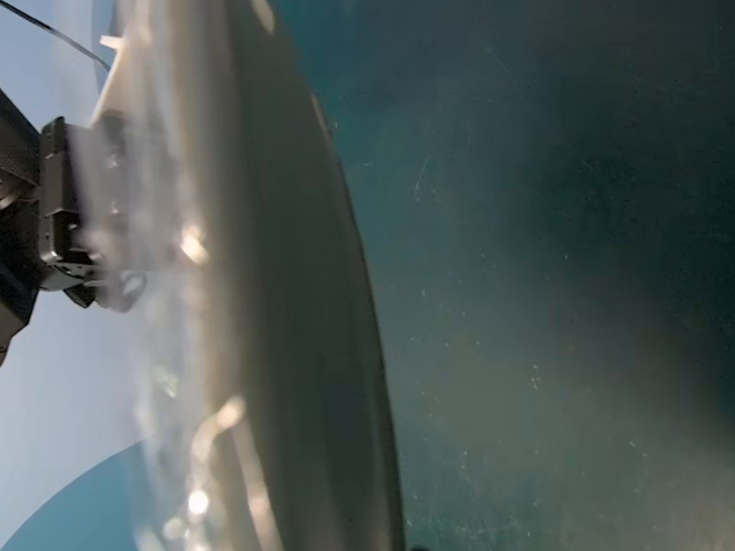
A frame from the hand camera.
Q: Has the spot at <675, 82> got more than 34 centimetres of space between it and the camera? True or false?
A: false
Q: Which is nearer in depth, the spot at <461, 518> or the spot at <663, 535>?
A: the spot at <663, 535>
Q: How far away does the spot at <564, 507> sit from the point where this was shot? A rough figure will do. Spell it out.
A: twenty-four centimetres
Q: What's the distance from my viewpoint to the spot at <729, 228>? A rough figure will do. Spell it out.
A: eighteen centimetres
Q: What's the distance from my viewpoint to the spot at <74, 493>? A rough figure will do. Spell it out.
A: seventy-five centimetres
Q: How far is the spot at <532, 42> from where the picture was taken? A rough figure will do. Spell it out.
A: twenty-six centimetres
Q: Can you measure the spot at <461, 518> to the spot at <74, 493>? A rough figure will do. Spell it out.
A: sixty-three centimetres
